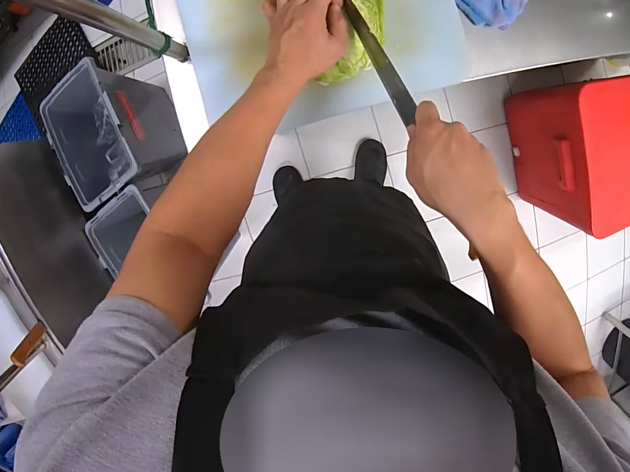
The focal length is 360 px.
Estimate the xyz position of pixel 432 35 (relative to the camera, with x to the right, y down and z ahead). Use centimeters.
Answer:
(16.2, -27.9, 42.2)

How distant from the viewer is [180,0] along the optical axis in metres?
0.414

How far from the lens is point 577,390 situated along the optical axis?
237mm

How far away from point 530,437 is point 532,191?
1.283 metres

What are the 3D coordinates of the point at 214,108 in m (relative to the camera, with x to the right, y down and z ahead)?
(-0.147, -0.179, 0.472)

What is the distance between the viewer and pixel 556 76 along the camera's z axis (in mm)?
1159

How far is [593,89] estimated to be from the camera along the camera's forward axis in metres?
0.713

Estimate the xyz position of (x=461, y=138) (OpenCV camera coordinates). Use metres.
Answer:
(0.134, -0.088, 0.298)

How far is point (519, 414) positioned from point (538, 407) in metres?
0.017

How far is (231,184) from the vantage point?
32.8 cm

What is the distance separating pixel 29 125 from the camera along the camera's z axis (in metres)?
1.328

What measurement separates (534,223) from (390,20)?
4.465ft

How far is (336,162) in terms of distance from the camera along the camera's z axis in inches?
52.09

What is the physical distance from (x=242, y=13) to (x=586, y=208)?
104.6 centimetres

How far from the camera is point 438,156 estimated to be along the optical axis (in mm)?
294

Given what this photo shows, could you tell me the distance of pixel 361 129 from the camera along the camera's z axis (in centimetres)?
125.3
